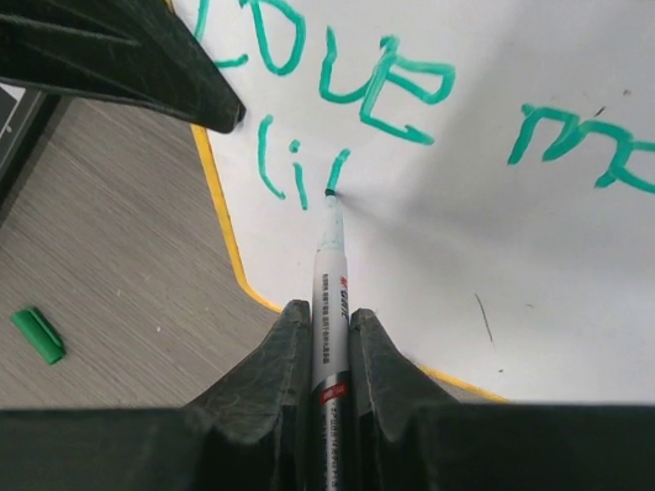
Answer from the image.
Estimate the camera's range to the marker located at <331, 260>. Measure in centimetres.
15.0
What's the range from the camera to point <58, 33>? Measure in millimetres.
156
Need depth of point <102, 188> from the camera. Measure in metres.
0.333
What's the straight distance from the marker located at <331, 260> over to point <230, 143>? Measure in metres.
0.065
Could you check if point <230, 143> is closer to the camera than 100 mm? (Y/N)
N
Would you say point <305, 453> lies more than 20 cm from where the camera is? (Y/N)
N
